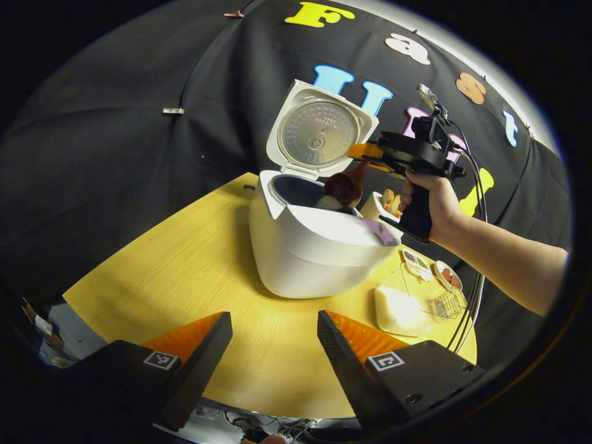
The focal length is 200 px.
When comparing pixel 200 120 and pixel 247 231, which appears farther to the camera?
pixel 200 120

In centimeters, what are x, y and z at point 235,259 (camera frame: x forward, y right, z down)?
(38.4, -12.2, 8.9)

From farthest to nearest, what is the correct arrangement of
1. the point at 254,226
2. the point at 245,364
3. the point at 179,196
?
the point at 179,196
the point at 254,226
the point at 245,364

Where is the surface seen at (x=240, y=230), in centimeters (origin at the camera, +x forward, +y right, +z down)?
(46.9, -13.5, 2.3)

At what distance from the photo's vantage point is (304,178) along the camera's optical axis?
18.87 inches

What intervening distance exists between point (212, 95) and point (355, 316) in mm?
965

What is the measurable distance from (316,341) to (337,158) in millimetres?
477

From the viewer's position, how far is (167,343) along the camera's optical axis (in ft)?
0.25

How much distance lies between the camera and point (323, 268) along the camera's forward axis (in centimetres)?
27.7

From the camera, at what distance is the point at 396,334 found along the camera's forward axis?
34.3cm

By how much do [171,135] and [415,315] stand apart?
1.06 m

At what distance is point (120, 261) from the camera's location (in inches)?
9.59

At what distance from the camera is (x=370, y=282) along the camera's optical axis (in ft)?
1.61

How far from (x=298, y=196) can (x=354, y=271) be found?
23.5 cm

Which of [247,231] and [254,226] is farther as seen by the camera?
[247,231]

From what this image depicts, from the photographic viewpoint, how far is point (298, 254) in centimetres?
25.9

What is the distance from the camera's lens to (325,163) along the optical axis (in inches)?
19.51

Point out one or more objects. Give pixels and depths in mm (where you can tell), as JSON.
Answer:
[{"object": "wooden table", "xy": [172, 271], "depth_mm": 291}, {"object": "white rice container", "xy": [398, 311], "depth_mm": 348}, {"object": "open rice cooker", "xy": [309, 246], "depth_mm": 249}, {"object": "wire rack", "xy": [444, 302]}]
